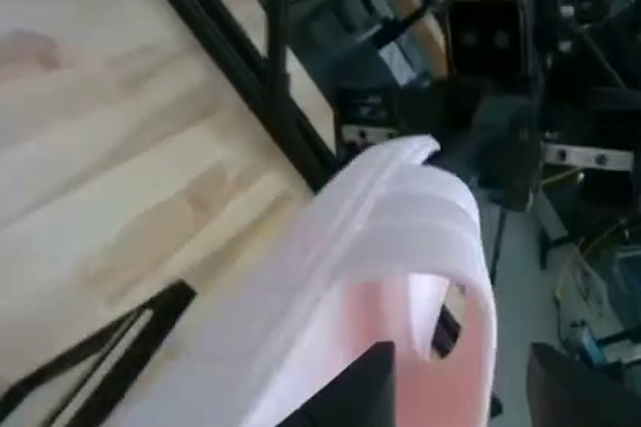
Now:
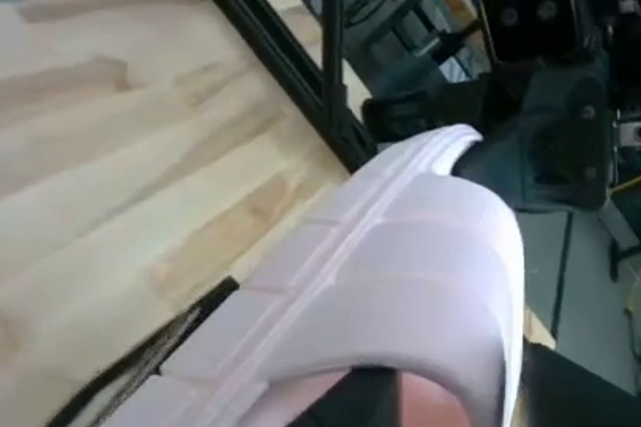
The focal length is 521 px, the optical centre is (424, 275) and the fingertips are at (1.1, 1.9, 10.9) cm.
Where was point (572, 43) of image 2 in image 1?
[517, 69]
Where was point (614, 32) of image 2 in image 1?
[552, 64]
